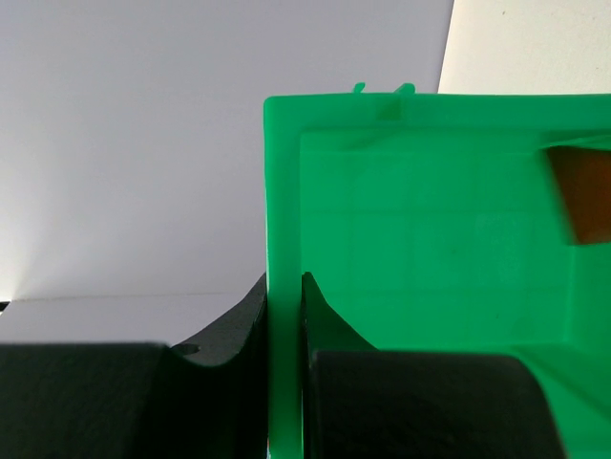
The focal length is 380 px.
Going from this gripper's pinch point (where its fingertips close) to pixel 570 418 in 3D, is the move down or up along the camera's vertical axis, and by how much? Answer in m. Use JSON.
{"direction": "down", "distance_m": 0.060}

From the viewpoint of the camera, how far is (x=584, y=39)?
9.57 inches

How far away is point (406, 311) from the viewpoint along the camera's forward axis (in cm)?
19.7

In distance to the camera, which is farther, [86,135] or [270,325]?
[86,135]

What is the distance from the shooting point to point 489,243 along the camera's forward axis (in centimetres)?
19.4

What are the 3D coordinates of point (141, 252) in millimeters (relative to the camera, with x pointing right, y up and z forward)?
(-310, -40, 712)

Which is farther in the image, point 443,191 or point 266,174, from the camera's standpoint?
point 443,191

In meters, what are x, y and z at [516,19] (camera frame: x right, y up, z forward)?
(0.186, 0.186, 0.324)

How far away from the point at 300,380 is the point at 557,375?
0.198 m

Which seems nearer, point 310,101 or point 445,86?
point 310,101

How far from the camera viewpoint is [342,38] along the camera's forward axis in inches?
18.95

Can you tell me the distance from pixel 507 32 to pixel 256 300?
0.366 m

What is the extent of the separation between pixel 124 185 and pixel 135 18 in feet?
0.856

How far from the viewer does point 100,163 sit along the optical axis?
0.593 meters

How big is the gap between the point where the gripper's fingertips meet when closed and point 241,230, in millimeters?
553

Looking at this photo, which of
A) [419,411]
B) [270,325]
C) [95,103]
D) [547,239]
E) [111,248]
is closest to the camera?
[419,411]

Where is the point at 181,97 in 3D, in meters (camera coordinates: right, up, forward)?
(-0.174, 0.192, 0.530)

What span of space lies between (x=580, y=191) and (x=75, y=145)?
0.636 m

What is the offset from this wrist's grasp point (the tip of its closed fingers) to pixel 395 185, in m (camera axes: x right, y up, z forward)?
(0.052, 0.041, 0.039)

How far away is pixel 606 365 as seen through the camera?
17.8cm

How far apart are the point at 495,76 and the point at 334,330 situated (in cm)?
37.1

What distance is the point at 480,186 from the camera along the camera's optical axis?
0.189 meters

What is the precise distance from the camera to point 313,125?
0.103 meters

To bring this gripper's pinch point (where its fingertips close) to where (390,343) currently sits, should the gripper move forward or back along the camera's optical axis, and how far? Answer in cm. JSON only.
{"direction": "forward", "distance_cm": 4.8}

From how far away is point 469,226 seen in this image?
0.632ft

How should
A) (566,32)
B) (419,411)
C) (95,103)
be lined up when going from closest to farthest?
(419,411), (566,32), (95,103)

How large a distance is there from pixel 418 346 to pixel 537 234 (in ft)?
0.280
